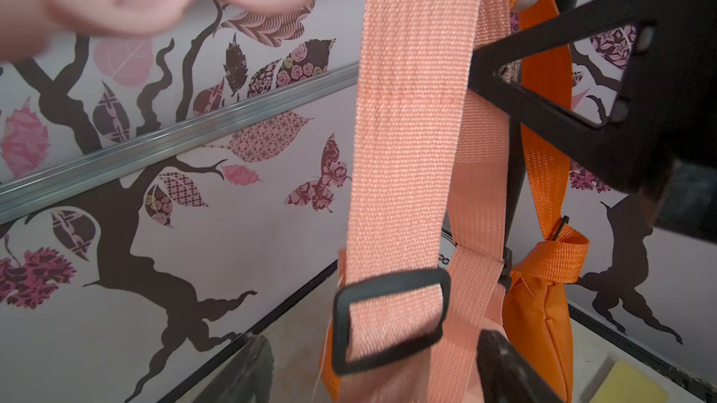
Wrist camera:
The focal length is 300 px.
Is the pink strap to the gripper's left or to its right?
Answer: right
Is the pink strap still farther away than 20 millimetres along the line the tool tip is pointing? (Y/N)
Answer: Y
